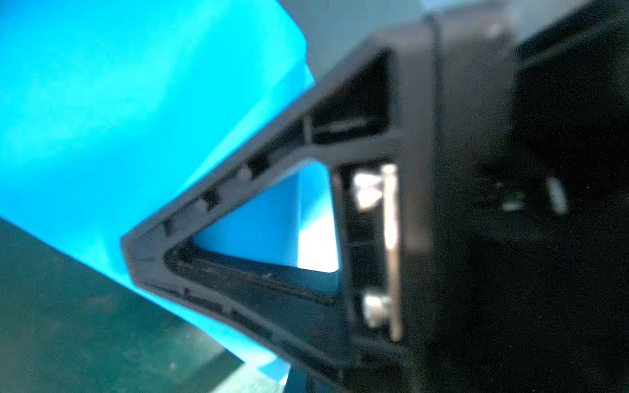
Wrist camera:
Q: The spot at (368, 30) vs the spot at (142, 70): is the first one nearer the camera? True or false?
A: false
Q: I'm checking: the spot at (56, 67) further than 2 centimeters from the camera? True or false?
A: true
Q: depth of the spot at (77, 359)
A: roughly 6.6 centimeters
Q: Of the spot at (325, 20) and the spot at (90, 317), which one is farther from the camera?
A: the spot at (325, 20)
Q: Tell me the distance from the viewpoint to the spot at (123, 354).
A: roughly 7.2 centimeters
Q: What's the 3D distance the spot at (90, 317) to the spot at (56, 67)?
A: roughly 6.6 centimeters
